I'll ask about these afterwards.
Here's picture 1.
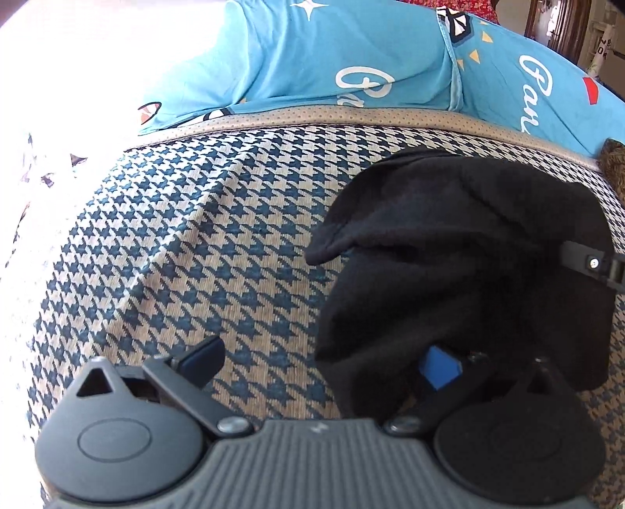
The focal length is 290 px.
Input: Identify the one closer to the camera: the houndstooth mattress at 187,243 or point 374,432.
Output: point 374,432
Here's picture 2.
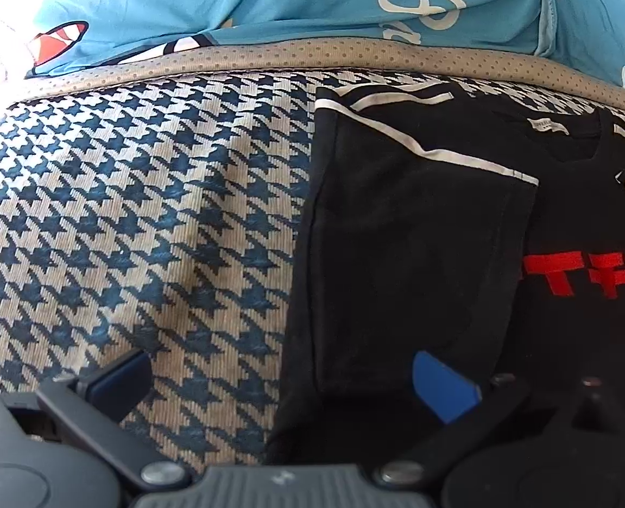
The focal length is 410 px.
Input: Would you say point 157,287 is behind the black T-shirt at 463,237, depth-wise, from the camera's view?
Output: No
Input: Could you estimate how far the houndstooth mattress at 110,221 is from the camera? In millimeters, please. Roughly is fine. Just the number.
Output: 200
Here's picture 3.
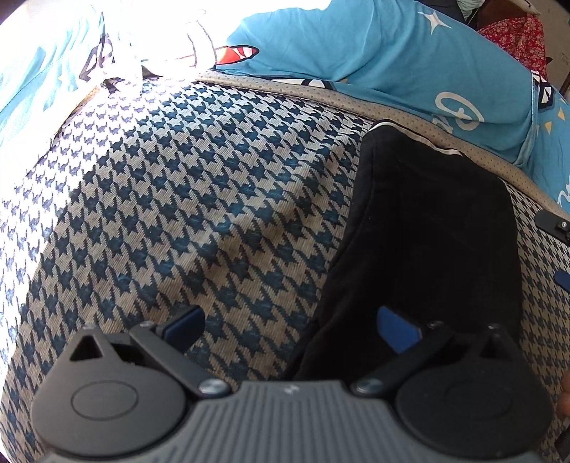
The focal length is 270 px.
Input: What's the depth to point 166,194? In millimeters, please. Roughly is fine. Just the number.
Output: 193
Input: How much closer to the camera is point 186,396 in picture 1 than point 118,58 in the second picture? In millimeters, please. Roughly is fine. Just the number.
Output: 205
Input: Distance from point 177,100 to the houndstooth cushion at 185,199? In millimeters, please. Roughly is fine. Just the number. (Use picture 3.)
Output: 158
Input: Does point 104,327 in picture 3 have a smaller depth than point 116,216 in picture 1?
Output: Yes
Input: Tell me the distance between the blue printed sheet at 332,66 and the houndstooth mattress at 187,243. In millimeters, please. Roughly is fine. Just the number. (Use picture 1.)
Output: 255
